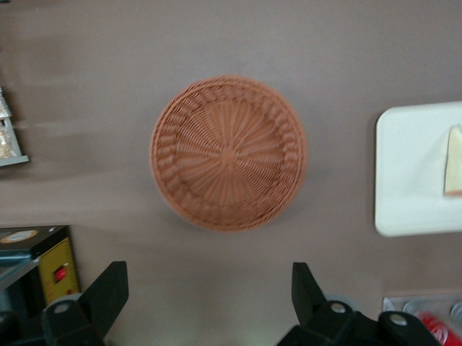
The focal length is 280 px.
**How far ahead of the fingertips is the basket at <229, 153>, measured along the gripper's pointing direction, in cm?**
41.0 centimetres

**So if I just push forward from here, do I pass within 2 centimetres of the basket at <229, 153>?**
nope

